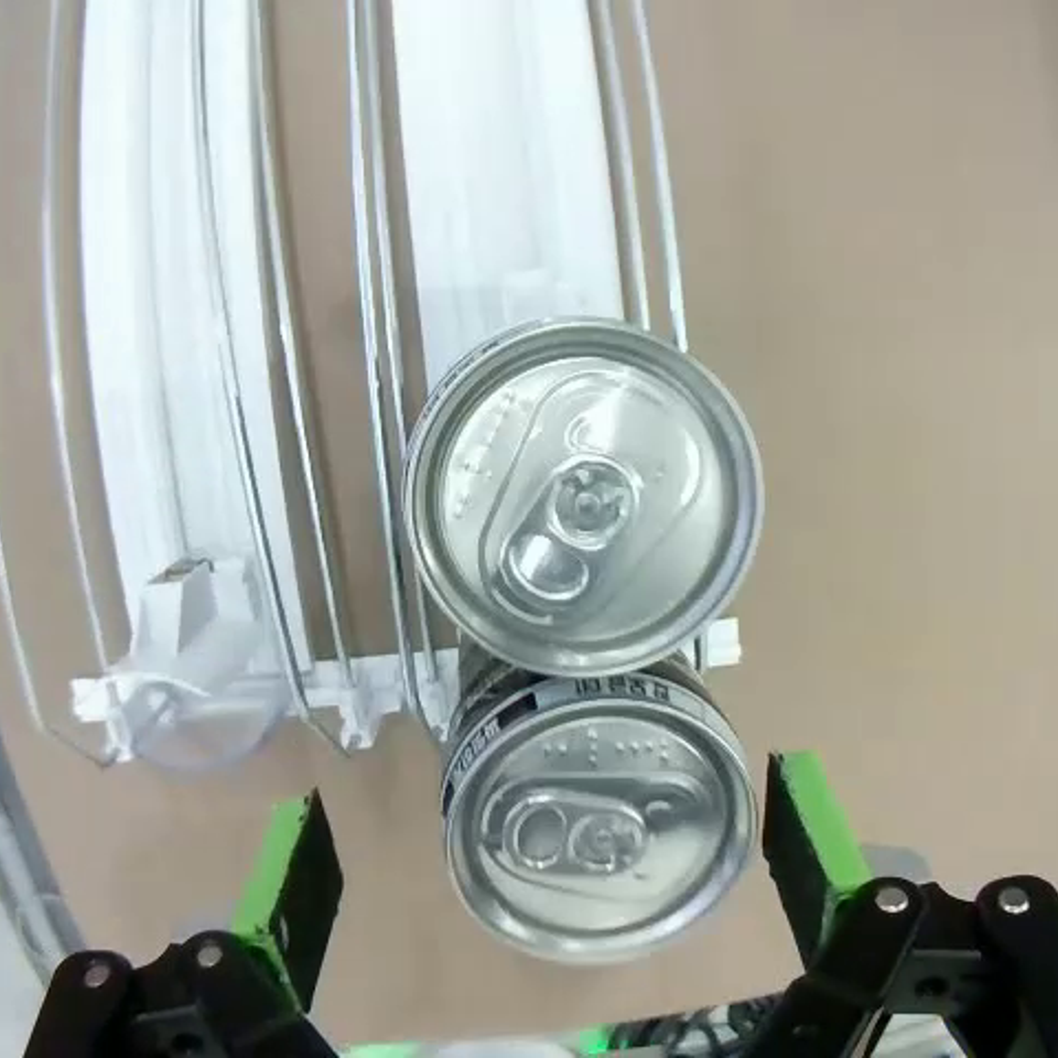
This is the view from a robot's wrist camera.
Depth estimate for the can near (585, 494), please.
11.9 centimeters
Am I right that the can near (585, 494) is wider than 3 centimeters?
yes
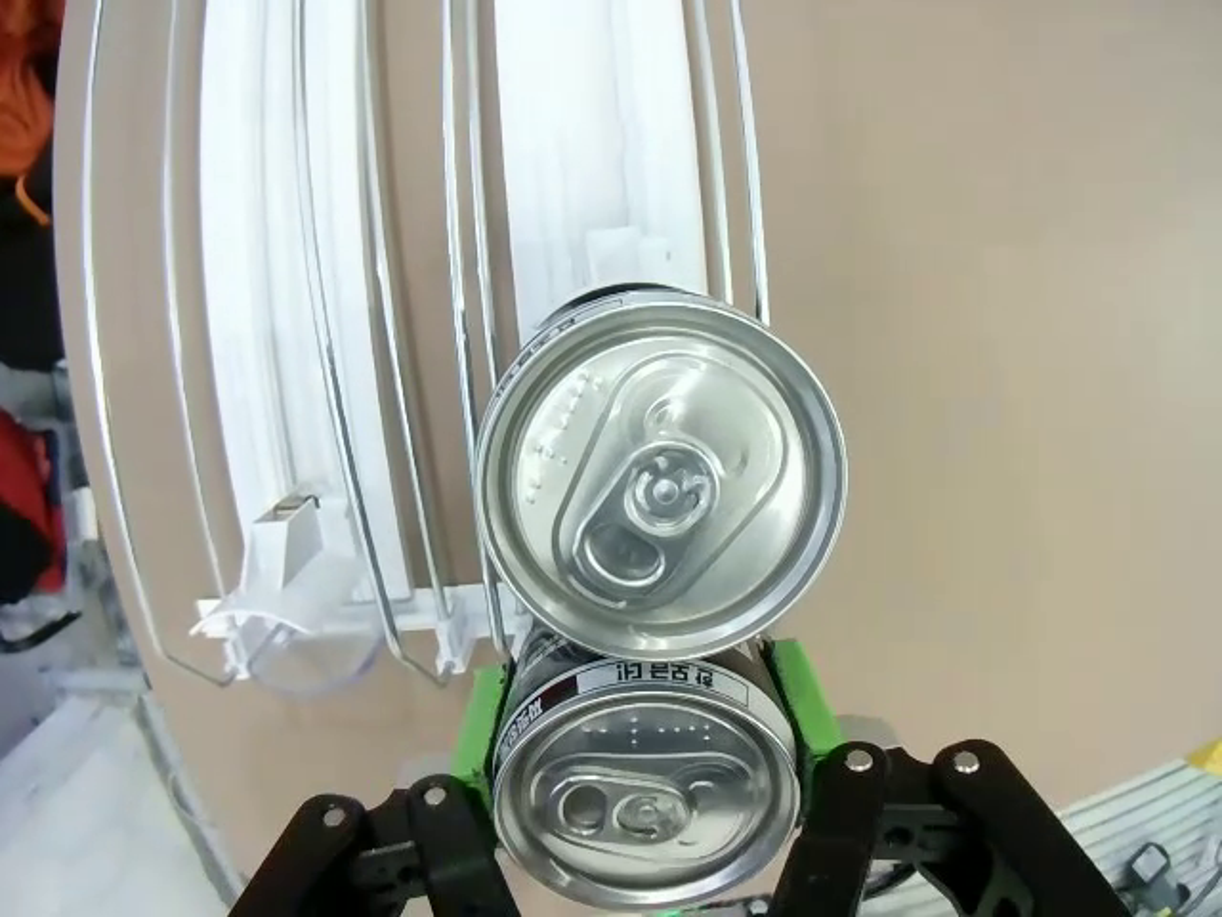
Depth estimate for the can near (663, 472), please.
9.9 centimeters
